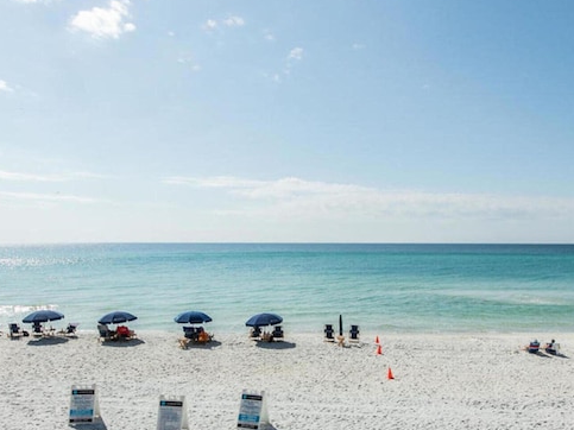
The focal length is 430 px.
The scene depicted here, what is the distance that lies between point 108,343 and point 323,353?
996 centimetres

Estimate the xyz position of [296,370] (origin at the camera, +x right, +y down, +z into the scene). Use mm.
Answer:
(381, 5743, 16017)

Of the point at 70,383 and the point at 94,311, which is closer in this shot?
the point at 70,383

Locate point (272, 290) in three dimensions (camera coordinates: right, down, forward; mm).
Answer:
(-1383, 7878, 44968)

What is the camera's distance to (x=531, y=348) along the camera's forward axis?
18138mm

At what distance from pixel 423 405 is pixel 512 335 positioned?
14.4 m

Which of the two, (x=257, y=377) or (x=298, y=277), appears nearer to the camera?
(x=257, y=377)

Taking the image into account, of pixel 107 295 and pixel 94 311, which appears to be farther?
pixel 107 295

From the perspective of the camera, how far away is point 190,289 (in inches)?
1839

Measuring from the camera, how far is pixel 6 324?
29.1 m

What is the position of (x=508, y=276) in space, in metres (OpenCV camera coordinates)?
(30.95, 8.67, 58.99)

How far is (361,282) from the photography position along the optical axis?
53.1 metres

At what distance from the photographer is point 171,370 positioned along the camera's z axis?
16096 mm

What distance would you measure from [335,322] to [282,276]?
115 ft

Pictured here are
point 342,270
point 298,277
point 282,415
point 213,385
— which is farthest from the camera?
point 342,270

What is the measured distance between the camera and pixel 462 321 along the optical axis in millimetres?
27705

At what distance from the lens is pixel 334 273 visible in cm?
6590

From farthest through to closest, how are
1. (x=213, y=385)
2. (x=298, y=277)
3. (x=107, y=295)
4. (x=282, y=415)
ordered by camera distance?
(x=298, y=277)
(x=107, y=295)
(x=213, y=385)
(x=282, y=415)

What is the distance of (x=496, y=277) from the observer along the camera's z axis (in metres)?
57.1

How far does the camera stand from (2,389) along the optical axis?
13.8 meters

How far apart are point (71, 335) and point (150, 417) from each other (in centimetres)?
1349

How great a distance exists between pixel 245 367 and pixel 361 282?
38328mm

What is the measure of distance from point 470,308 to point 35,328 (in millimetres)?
28392
